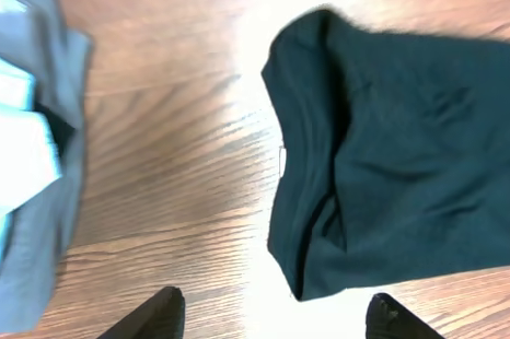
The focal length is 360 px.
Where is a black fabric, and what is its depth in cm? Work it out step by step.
Pixel: (455, 135)
Edges: (444, 38), (451, 273)
Apparent size = sqrt((451 - 444)**2 + (273 - 38)**2) = 235 px
True size ~ 23.1 cm
Distance = focal length * true size / apparent size = 360 * 23.1 / 235 = 35.4 cm
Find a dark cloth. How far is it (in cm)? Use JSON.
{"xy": [27, 36], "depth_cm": 23.0}
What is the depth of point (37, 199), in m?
0.264
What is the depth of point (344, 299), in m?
0.364
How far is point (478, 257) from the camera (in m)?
0.365
